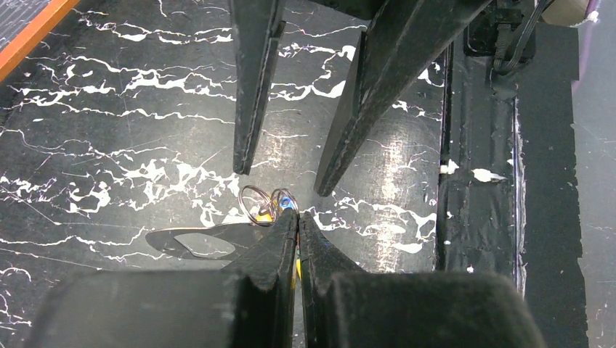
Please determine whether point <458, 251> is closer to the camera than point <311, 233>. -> no
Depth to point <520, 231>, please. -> Looks like 28.0 centimeters.
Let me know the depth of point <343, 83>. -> That's 32.5 centimeters.
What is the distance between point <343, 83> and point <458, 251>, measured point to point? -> Best guess: 19.6 centimeters.
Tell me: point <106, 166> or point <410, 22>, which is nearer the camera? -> Looks like point <410, 22>.
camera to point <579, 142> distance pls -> It's roughly 30.0 centimeters from the lens.
